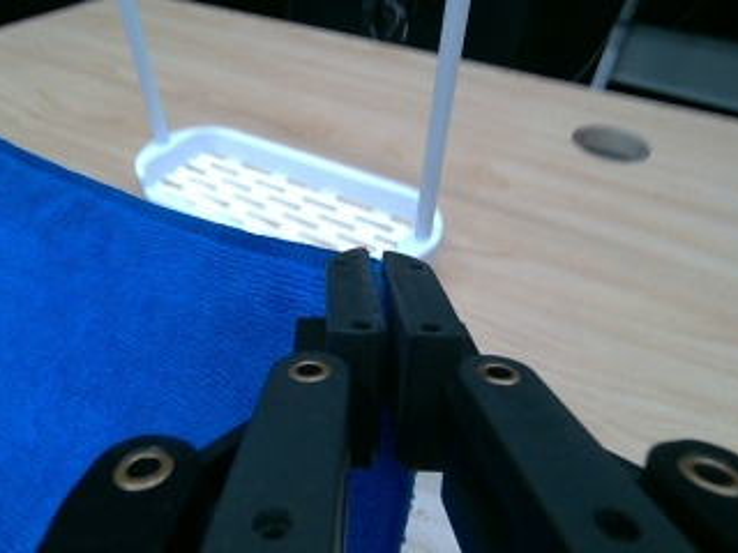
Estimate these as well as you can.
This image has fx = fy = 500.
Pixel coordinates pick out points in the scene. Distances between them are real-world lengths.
How long would a straight line from the spot at (217, 40) to the spot at (58, 77) be?
Answer: 14.5 cm
Is the gap between the camera and the spot at (153, 224) smaller than 38 cm?
Answer: yes
Let me check the distance from the spot at (38, 77) to the spot at (153, 224).
Answer: 31.2 cm
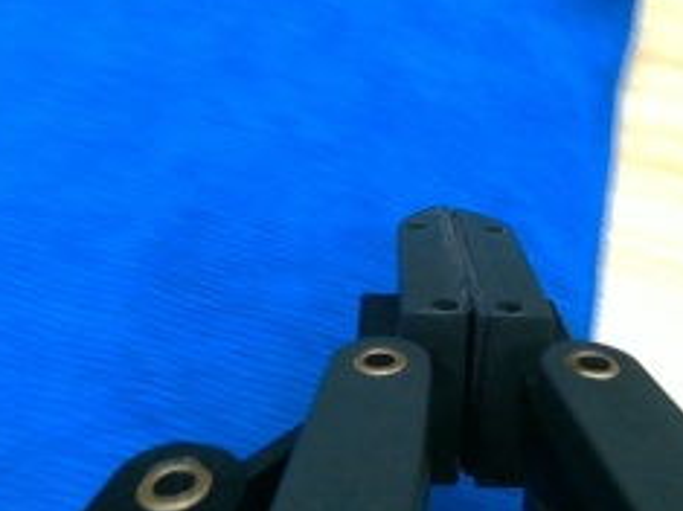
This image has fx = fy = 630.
How long would a straight line from the spot at (393, 33) to the cloth @ (143, 184) be?
Answer: 8.1 cm
Is the gap between the camera and the cloth @ (143, 184) smaller than 8 cm?
Answer: no
Let me check the distance from the spot at (297, 306) to the spot at (21, 303).
Answer: 6.0 cm
